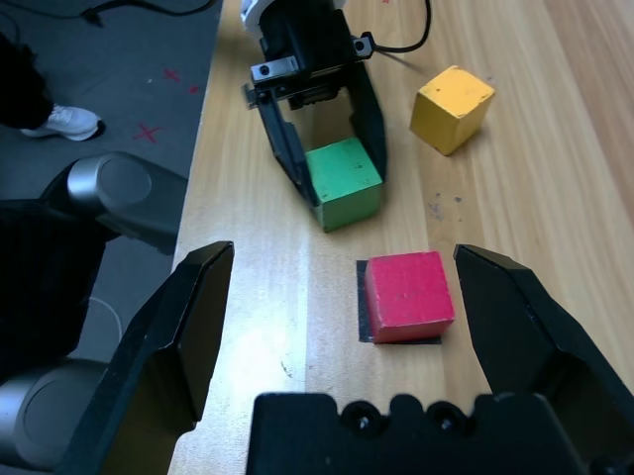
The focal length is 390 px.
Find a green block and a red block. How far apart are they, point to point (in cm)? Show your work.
Green block: at (344, 175), depth ≈ 25.0 cm
Red block: at (410, 307), depth ≈ 20.6 cm
Difference in the image plane ≈ 8.3 cm
Depth difference = 25.0 − 20.6 = 4.4 cm
Straight-line distance = √(difference in the image plane² + depth difference²) = √(8.3² + 4.4²) = 9.4 cm
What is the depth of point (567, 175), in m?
0.28
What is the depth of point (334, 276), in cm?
25.6
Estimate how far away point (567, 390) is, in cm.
7.9
